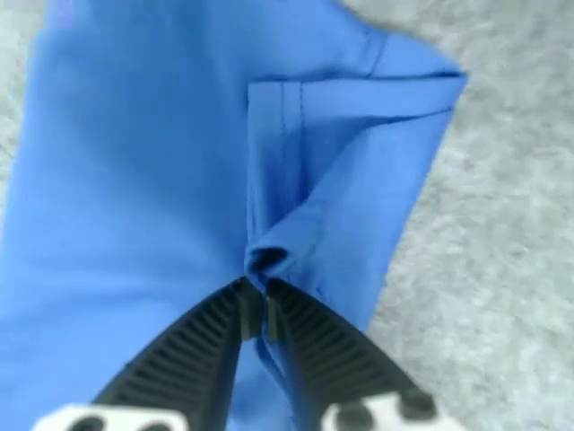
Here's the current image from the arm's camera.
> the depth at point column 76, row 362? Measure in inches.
6.5 inches
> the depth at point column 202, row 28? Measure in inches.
5.2 inches
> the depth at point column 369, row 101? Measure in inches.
5.2 inches
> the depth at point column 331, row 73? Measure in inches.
5.2 inches
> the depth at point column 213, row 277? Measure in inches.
6.0 inches
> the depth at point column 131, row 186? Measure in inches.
5.8 inches
